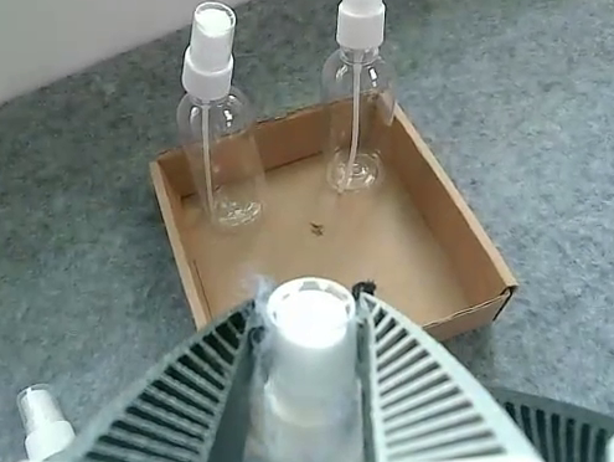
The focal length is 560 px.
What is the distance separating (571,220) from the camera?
1.114 ft

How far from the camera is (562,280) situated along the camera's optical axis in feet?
1.047

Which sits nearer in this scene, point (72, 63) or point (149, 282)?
point (149, 282)

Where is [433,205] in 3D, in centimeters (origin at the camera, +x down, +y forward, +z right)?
(-1.5, 32.3, 7.3)

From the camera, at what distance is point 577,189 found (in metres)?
0.351

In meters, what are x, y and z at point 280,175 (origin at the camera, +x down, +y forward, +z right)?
(-0.036, 0.365, -0.017)

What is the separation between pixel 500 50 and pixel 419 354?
37.4 centimetres

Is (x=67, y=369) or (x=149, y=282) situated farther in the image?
(x=149, y=282)

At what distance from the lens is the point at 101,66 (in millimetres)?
429

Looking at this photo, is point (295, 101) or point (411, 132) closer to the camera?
point (411, 132)

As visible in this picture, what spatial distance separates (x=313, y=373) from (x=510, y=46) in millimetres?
379

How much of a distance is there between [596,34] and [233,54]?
0.894ft

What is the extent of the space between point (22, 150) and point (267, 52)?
7.50 inches

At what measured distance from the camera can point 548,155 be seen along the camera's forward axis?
366 millimetres

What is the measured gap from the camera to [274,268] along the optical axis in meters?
0.329

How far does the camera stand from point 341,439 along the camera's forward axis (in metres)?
0.121

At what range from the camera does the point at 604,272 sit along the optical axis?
32.0 centimetres

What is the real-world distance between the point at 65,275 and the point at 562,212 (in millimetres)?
302

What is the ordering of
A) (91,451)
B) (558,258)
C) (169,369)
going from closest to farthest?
(91,451)
(169,369)
(558,258)

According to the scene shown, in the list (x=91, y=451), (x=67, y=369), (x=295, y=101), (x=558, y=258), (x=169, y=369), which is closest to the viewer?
(x=91, y=451)

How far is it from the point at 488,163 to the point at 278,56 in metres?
0.176

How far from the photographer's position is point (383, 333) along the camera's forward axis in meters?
0.111

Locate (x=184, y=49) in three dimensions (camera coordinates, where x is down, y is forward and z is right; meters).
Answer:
(-0.142, 0.435, -0.096)
